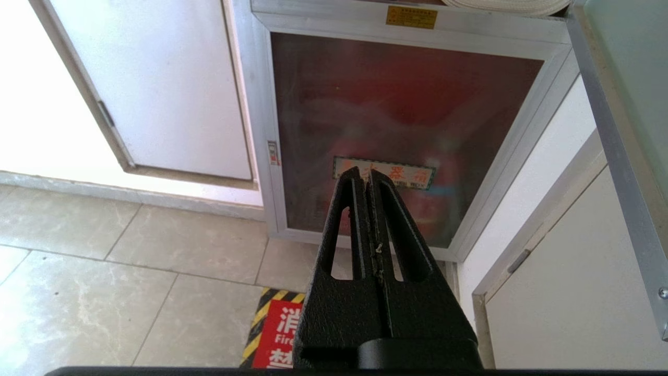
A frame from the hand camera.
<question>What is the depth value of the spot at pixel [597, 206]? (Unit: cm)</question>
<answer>Maybe 60.3 centimeters.</answer>
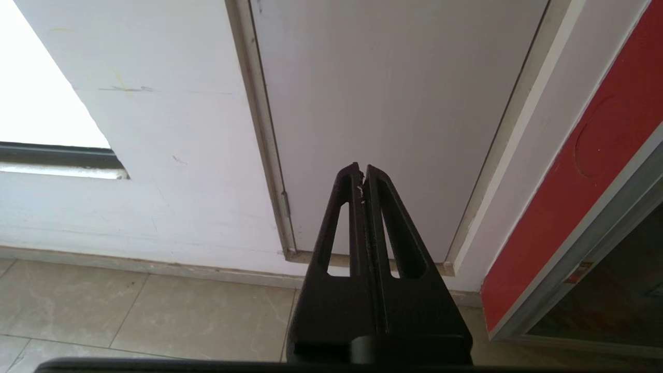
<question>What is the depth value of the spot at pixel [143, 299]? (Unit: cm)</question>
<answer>Maybe 126.4 centimeters.</answer>
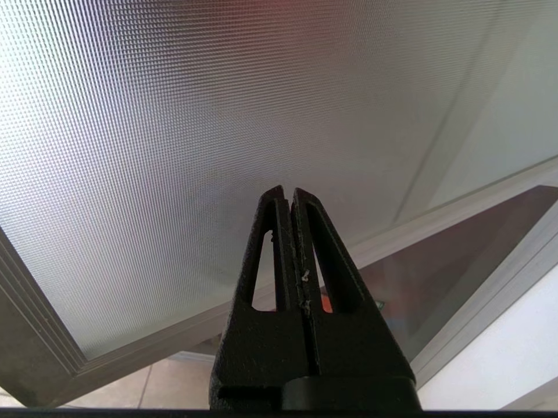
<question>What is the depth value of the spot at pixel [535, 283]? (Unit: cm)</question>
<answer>Maybe 61.1 centimeters.</answer>
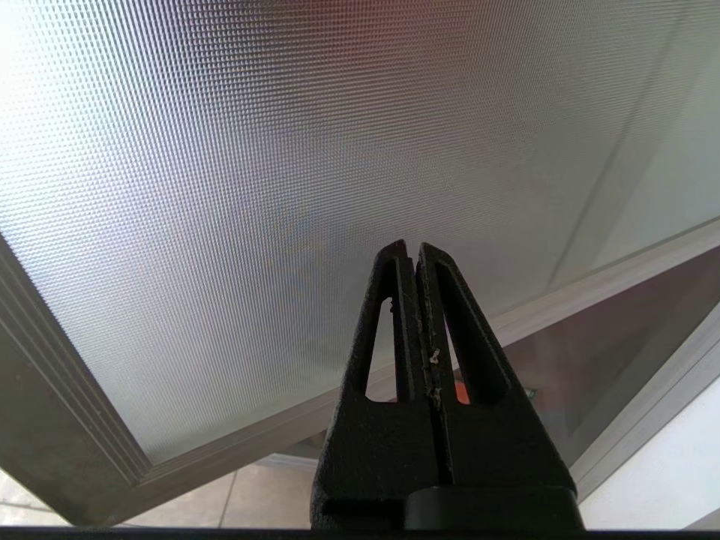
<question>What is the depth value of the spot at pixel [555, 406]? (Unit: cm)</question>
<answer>Maybe 72.2 centimeters.</answer>
